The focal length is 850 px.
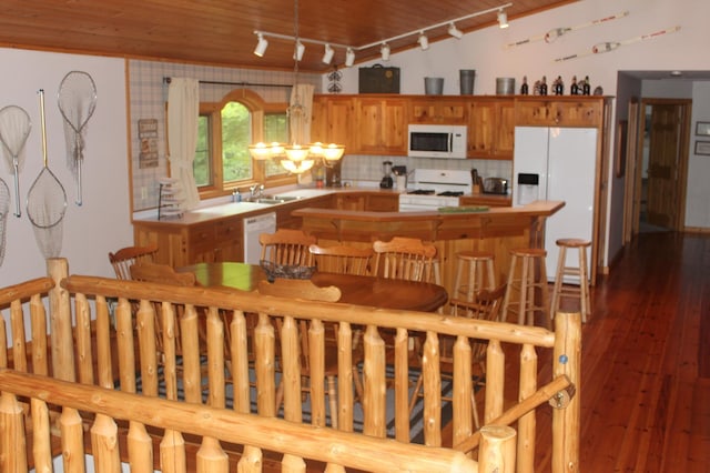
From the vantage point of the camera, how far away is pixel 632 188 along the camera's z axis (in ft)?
40.2

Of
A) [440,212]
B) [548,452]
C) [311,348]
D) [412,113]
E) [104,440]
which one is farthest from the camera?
[412,113]

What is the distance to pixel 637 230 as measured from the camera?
517 inches

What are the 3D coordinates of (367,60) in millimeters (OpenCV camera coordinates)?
(164, -2266, 10953)

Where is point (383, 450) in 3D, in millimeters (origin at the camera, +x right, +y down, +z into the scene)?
(71, 535, 2131)

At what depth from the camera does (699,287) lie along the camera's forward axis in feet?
31.0

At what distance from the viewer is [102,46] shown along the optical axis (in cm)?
698

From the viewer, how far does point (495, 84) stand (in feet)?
33.9

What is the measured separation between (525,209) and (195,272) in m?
3.28

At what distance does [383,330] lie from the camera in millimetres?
5434

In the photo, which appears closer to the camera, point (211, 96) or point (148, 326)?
point (148, 326)

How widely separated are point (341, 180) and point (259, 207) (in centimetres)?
267

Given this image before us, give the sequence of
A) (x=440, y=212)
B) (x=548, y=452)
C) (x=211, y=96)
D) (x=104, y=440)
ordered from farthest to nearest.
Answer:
(x=211, y=96)
(x=440, y=212)
(x=548, y=452)
(x=104, y=440)

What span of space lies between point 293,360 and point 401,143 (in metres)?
7.31

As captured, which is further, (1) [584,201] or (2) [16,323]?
(1) [584,201]

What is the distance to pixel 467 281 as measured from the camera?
7.48 metres

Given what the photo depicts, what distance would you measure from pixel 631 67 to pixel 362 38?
3111 millimetres

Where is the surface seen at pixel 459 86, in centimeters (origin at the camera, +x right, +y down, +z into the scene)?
(129, -185, 1048)

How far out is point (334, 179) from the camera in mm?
11195

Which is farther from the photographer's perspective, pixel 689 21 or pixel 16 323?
pixel 689 21

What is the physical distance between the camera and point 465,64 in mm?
10508

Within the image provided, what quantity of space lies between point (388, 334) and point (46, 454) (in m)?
3.03

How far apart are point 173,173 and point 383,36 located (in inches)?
118
